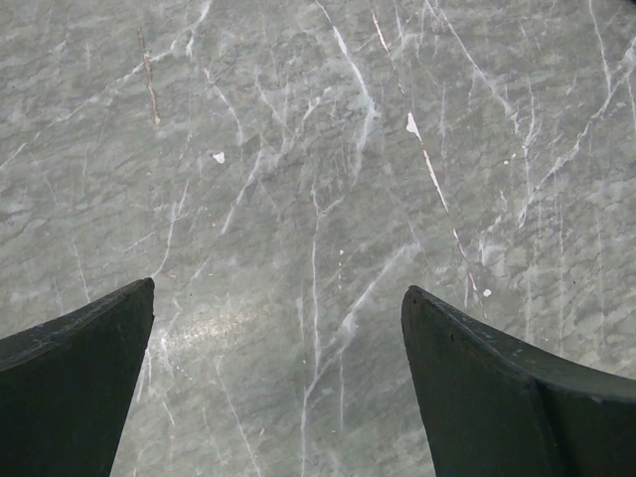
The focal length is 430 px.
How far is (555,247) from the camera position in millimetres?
384

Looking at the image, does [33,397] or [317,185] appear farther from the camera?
[317,185]

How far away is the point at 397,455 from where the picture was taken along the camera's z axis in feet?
1.102

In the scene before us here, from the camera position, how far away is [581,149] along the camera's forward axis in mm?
407

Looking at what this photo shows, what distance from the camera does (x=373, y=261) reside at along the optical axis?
1.209 feet

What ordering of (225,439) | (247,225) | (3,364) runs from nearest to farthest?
(3,364), (225,439), (247,225)

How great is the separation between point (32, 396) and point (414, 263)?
325 mm

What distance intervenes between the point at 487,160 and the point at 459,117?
4.8 cm

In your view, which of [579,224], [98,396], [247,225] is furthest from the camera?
[579,224]

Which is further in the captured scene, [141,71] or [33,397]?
[141,71]

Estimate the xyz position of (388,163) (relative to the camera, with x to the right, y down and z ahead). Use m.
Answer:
(0.062, -0.067, 0.390)

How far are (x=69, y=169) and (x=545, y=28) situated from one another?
0.473 m

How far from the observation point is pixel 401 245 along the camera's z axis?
1.225 ft

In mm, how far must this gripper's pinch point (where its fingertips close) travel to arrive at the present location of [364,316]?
220

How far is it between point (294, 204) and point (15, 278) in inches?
9.55

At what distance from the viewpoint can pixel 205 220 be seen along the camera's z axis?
36.5cm

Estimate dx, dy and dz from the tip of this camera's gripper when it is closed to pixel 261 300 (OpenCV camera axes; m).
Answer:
(-0.032, 0.033, 0.205)

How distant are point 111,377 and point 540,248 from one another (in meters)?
0.369

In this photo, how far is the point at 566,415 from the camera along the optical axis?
0.063 m

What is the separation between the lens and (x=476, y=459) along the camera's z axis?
0.302ft

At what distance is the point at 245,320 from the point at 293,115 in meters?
0.188

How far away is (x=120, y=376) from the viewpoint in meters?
0.117

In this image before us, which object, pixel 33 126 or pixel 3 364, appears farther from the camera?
pixel 33 126

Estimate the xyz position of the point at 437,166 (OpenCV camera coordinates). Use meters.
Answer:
(0.107, -0.065, 0.393)

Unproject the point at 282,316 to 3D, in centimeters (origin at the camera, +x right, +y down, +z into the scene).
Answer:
(-2.9, 6.4, 35.2)

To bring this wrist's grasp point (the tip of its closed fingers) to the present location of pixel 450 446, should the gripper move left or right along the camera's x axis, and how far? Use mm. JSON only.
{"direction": "right", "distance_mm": 47}

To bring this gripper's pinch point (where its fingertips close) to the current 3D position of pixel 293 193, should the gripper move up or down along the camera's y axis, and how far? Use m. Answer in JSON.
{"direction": "up", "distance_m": 0.058}
